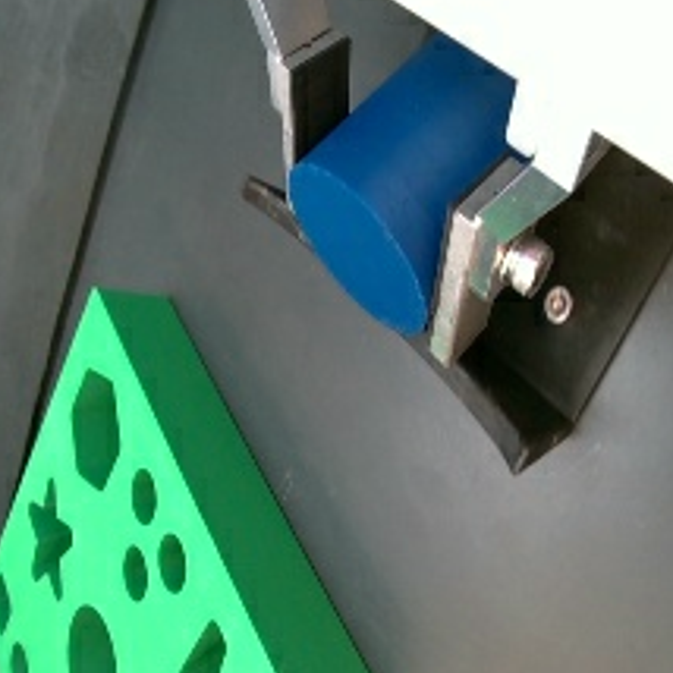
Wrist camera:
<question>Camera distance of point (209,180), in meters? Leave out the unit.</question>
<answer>0.305</answer>
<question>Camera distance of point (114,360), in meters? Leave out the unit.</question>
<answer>0.270</answer>
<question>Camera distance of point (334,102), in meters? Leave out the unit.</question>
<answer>0.152</answer>
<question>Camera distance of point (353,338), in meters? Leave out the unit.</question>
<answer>0.242</answer>
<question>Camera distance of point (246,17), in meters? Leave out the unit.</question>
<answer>0.290</answer>
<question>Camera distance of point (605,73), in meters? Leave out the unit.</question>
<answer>0.068</answer>
